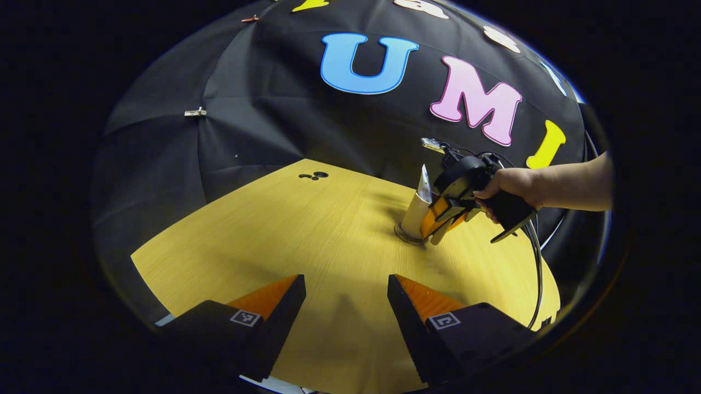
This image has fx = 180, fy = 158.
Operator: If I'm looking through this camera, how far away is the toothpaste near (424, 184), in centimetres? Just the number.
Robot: 34.8
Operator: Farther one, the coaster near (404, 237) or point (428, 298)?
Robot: coaster near (404, 237)
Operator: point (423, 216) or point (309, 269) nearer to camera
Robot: point (309, 269)
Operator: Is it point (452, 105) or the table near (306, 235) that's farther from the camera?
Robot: point (452, 105)
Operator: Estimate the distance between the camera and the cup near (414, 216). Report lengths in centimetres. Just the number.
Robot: 35.7
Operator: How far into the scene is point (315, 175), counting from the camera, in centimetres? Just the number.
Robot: 57.8
